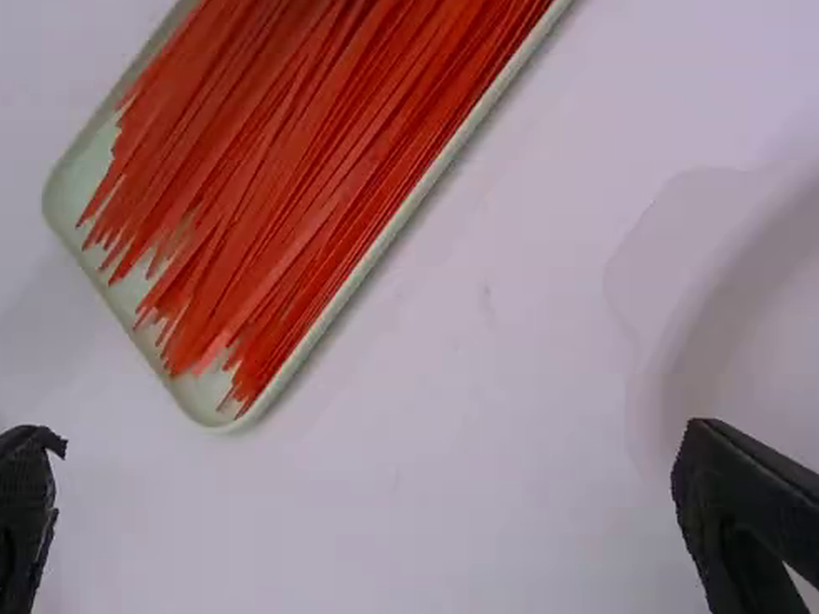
The distance from the camera to the tray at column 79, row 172 is 45.0 centimetres.
Lining my fingers up with the tray takes a sideways move of 19.9 centimetres left.
